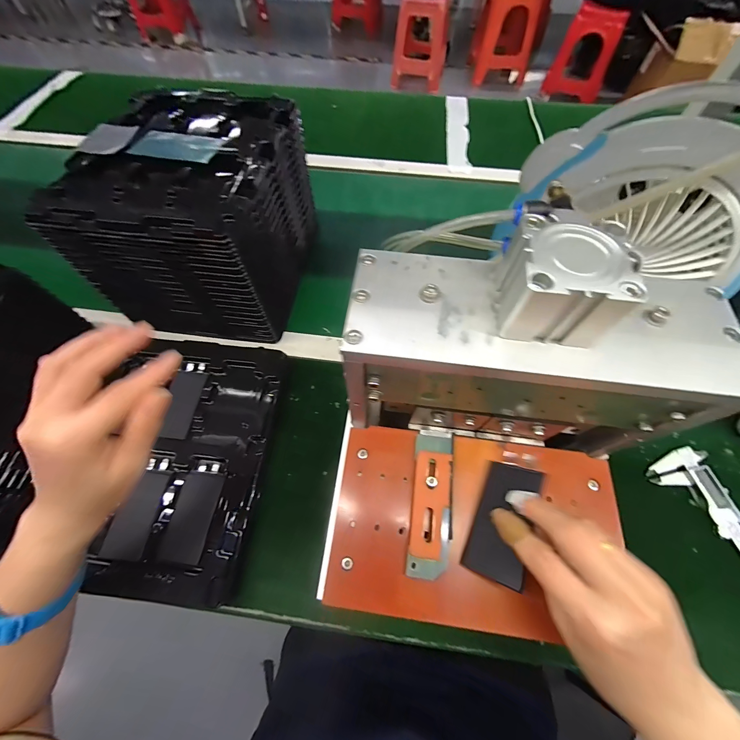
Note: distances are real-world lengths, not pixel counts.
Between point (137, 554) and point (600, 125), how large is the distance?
1.957 ft

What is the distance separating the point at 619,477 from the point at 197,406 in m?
0.522

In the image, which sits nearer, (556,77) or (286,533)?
(286,533)

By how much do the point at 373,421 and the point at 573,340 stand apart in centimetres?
17.9

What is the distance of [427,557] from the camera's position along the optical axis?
240mm

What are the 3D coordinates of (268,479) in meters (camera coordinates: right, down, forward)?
(-0.120, 0.130, 0.378)

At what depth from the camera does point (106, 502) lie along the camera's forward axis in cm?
22.2

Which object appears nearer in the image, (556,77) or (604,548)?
(604,548)

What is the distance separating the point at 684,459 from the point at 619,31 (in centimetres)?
257.0

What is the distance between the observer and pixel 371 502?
10.65 inches

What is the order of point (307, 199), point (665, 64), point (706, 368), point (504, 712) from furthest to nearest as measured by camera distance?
point (665, 64) → point (307, 199) → point (504, 712) → point (706, 368)

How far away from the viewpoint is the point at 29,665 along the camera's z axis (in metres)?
0.254

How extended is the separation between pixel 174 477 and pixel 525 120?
3.081ft

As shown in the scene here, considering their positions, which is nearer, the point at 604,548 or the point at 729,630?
the point at 604,548

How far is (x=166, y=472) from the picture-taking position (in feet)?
1.160

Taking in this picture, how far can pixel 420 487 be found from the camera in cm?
26.0

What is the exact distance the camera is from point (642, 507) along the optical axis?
373 millimetres

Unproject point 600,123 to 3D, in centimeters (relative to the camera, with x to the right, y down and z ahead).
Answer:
(21.0, -22.4, 29.0)

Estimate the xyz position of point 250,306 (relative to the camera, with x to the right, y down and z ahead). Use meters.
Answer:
(-0.147, -0.079, 0.394)

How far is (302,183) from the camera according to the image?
481 mm

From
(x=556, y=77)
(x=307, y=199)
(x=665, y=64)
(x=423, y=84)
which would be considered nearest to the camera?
(x=307, y=199)

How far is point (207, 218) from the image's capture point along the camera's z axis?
1.114ft

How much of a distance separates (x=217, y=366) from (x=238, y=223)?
6.90 inches
